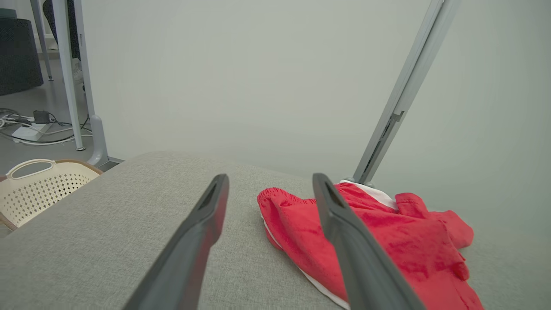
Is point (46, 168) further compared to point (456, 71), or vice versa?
point (46, 168)

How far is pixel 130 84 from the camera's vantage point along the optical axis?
2.281 feet

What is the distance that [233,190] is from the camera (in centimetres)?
34.1

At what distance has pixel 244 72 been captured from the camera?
0.641 metres

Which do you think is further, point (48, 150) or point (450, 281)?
point (48, 150)

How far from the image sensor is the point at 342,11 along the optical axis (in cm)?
54.3

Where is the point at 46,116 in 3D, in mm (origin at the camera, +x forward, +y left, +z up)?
(1039, 1184, 254)

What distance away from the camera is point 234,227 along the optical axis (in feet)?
0.872

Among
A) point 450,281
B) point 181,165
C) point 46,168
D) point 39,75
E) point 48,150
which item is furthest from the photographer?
point 39,75

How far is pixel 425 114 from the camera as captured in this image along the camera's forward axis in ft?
2.077

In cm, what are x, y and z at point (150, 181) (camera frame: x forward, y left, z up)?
(32.7, 19.3, -2.6)

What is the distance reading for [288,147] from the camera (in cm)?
73.6

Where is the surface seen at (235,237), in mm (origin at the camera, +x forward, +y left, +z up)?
(253, 46, -87)

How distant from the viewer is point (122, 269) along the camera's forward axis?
197 millimetres

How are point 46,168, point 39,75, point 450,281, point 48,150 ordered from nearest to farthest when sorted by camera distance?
point 450,281
point 46,168
point 48,150
point 39,75

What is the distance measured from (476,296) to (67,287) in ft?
1.416

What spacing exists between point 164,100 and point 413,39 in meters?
0.776

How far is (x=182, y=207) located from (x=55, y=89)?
2.138 m

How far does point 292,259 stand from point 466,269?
8.96 inches

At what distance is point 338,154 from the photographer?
72.9cm

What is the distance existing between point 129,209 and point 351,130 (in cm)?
63.0

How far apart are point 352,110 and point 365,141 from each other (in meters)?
0.114

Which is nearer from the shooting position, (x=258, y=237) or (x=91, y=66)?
(x=258, y=237)
